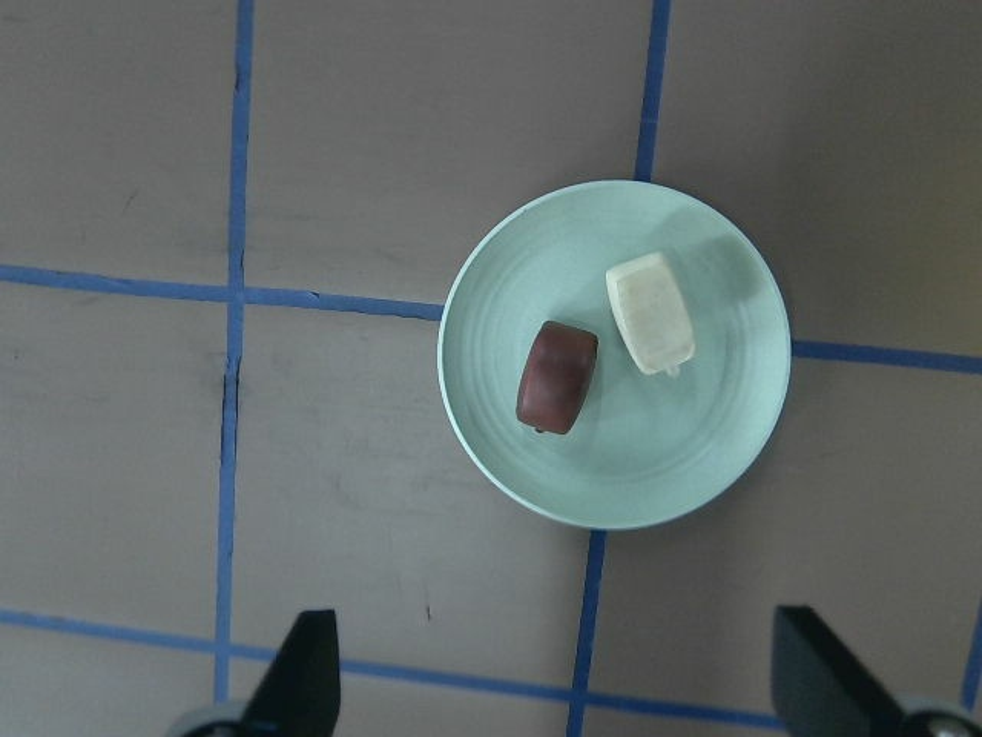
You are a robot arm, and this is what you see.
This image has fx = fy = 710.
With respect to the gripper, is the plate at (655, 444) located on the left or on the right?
Right.

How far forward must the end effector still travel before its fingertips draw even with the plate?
Approx. 272mm.

